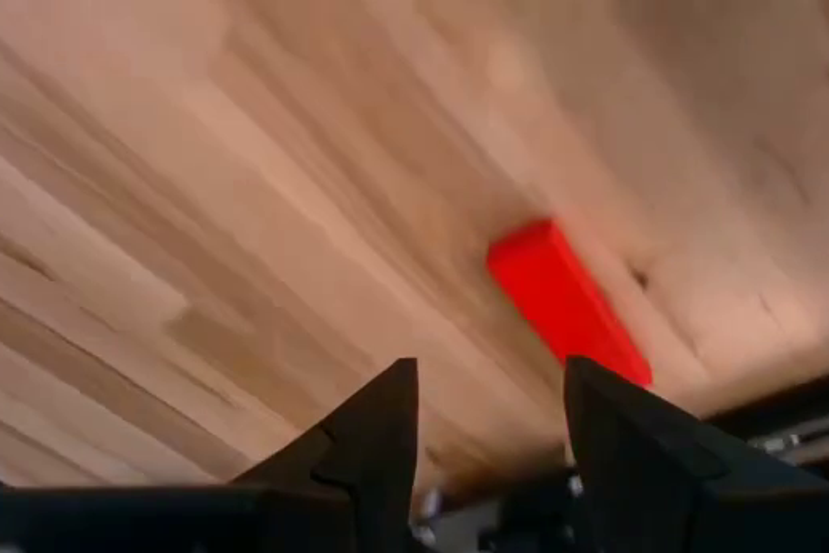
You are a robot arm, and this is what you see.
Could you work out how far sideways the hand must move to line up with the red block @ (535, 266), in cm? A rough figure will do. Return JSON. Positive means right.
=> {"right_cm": 2}
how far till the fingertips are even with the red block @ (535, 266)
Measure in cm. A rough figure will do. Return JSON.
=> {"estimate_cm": 9}
